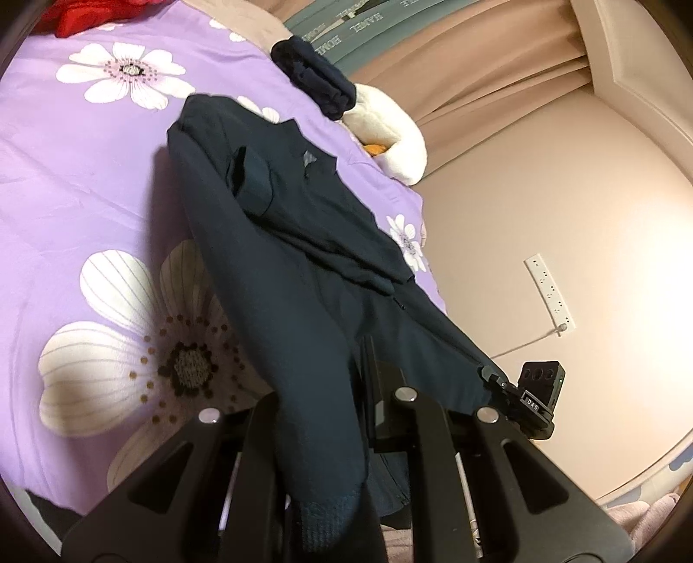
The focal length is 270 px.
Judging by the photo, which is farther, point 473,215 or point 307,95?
point 473,215

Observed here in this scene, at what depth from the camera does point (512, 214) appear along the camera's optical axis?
4.083ft

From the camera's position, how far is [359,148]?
2.701 feet

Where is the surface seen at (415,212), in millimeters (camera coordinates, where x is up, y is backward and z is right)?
(258, -1054, 283)

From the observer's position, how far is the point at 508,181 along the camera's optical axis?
131.8cm

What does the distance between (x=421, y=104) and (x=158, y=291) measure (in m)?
1.652

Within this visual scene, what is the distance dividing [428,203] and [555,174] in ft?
2.893

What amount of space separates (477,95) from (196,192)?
177.8 cm

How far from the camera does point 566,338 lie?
0.852 metres

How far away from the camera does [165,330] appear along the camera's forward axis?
0.572 ft

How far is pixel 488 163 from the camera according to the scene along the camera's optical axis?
1.454 meters

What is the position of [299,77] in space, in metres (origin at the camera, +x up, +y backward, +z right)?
(0.552, -0.587, -0.131)

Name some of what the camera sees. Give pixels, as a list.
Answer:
- purple floral bedspread (78, 181)
- dark navy jacket (276, 242)

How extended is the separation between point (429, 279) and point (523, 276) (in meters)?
0.602

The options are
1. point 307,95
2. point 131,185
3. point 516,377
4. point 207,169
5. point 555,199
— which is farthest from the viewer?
point 555,199

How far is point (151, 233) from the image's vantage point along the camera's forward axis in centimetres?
19.6

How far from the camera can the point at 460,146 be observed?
5.075ft

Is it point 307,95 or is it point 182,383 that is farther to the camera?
point 307,95
